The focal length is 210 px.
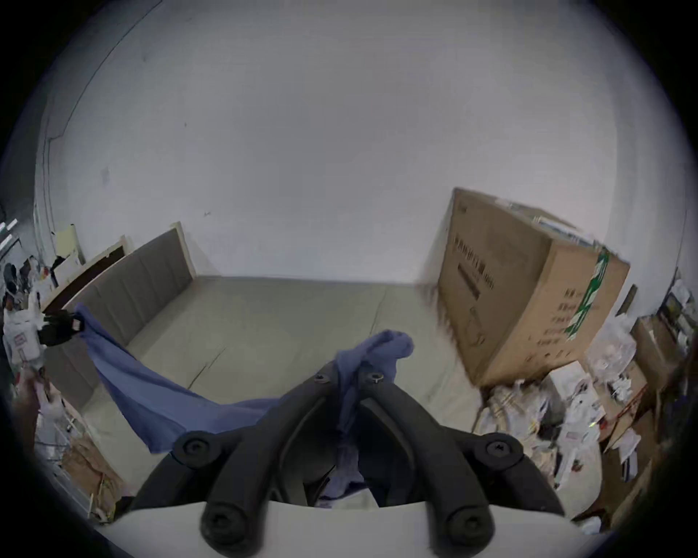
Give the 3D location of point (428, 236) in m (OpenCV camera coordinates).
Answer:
(0.368, -0.200, 0.898)

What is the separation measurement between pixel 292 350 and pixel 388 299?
47.6cm

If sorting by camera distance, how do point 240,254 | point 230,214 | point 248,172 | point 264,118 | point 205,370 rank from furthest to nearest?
point 240,254, point 230,214, point 248,172, point 264,118, point 205,370

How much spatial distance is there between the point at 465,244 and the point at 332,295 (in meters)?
0.618

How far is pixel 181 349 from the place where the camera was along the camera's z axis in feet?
2.045

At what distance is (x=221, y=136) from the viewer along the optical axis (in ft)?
2.367

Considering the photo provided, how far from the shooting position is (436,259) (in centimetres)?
95.2

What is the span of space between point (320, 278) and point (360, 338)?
45.9cm

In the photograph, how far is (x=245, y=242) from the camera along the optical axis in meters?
1.017

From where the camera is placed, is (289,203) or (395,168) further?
(289,203)

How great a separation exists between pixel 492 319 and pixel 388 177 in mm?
665

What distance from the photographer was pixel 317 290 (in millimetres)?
991

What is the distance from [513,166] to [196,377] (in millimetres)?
1534

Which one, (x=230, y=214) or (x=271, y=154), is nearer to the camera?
(x=271, y=154)

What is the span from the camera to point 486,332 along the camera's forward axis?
0.521 m

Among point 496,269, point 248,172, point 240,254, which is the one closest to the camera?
point 496,269

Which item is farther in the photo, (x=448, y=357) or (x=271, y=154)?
(x=271, y=154)

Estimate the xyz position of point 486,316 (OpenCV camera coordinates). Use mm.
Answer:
(415, 113, 529)

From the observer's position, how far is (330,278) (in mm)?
1075

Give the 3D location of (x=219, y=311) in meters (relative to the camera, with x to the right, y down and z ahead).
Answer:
(-0.609, 0.150, 0.842)

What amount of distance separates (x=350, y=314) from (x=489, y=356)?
542 millimetres

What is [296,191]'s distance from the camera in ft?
2.811

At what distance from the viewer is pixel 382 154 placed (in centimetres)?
73.8
